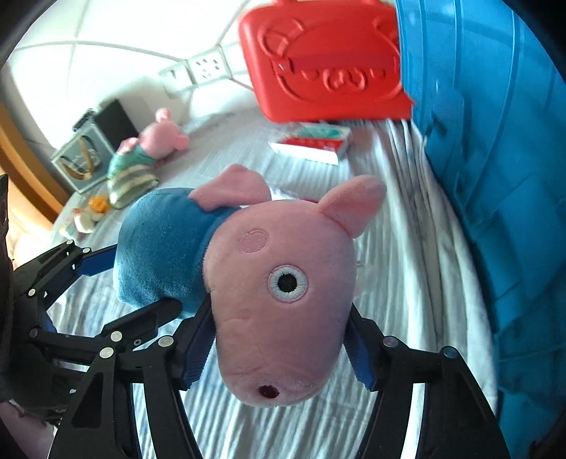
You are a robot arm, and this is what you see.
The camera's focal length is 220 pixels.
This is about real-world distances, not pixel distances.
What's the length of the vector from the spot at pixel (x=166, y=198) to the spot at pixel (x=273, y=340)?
12 centimeters

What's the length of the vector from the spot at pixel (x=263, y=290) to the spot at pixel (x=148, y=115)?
58 centimeters

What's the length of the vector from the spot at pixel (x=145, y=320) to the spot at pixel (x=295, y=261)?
9 centimeters

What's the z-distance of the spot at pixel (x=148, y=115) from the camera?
43 centimeters

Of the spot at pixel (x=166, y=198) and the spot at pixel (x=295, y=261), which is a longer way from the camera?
the spot at pixel (x=166, y=198)

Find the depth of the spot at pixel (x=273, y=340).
9 centimeters

